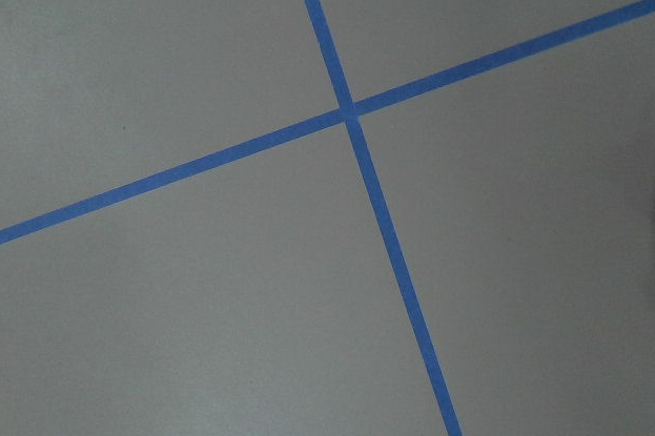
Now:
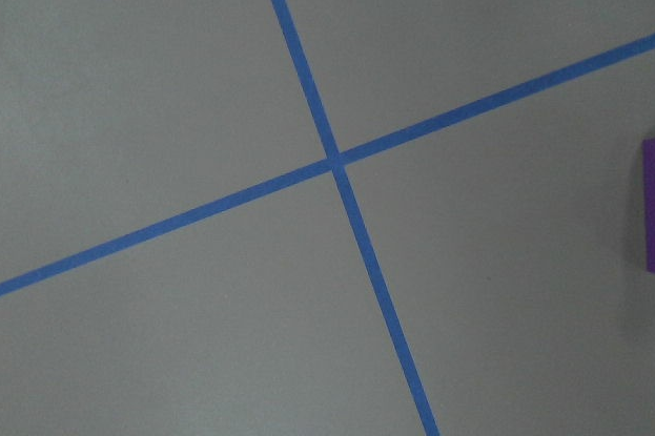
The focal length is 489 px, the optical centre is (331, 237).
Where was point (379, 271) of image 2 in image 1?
[391, 230]
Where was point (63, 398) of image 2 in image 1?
[56, 358]
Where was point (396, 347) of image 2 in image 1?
[407, 310]
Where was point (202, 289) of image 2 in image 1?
[204, 246]
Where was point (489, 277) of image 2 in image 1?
[508, 239]
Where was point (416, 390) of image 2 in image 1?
[427, 356]
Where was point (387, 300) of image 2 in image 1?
[399, 262]
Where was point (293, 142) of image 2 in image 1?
[304, 90]
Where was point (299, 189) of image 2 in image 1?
[309, 141]
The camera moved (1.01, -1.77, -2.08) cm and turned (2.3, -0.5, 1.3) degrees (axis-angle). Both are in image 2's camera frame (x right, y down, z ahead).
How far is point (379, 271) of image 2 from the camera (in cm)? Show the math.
Match in image 1: (391, 230)
Lens distortion: small
With the camera's turn undone = (391, 230) rotated by (-2.3, 0.5, -1.3) degrees = (395, 248)
Parallax in y = 248 − 271 = -23 px
Pixels from centre = 248 − 237 = 11 px
Depth = (focal length × move down − pixels from centre × move ahead) ÷ parallax = (489 × (-1.77) − 11 × (-2.08)) ÷ (-23) = (-865.53 − (-22.88)) ÷ (-23) = -842.65 ÷ (-23) = 36.6 cm
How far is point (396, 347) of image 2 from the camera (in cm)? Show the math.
Match in image 1: (407, 310)
Lens distortion: small
With the camera's turn undone = (407, 310) rotated by (-2.3, 0.5, -1.3) degrees = (414, 329)
Parallax in x = 414 − 396 = 18 px
Pixels from centre = 414 − 331 = 83 px
Depth = (focal length × move right − pixels from centre × move ahead) ÷ parallax = (489 × 1.01 − 83 × (-2.08)) ÷ 18 = (493.89 − (-172.64)) ÷ 18 = 666.53 ÷ 18 = 37.0 cm
